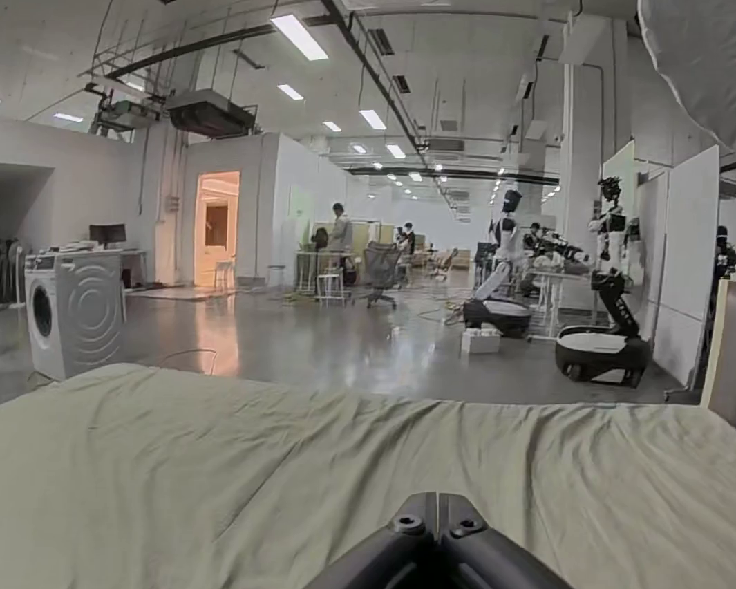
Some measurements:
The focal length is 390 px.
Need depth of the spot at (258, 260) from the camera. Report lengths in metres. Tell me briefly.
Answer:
7.27m from the camera.
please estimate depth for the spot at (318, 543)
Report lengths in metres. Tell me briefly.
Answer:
0.46m.
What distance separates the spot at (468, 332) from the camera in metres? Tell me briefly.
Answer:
Roughly 3.35m from the viewpoint.
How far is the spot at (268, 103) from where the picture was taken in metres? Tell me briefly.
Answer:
I'd estimate 7.44m.
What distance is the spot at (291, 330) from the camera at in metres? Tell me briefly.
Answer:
I'd estimate 4.33m.
